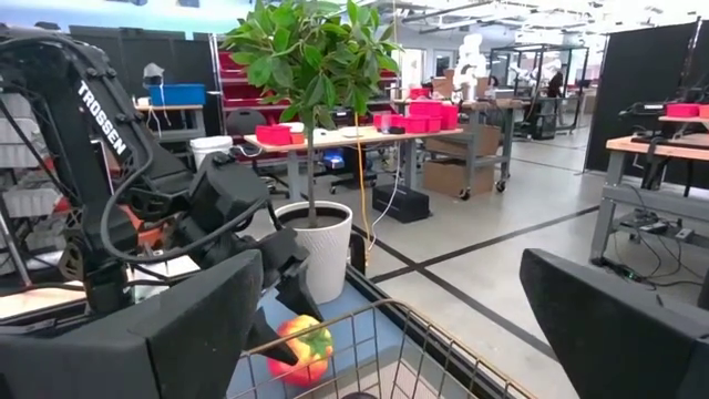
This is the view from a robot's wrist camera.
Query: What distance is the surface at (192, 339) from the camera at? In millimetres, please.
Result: I'd say 70 mm.
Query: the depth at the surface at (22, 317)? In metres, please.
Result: It's 0.506 m away.
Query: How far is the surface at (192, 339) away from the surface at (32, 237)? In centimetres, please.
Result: About 284.5 cm apart.
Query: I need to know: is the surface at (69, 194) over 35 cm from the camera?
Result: yep
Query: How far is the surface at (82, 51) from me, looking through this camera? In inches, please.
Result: Depth: 16.4 in.
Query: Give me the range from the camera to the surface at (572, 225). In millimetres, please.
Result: 2797 mm.
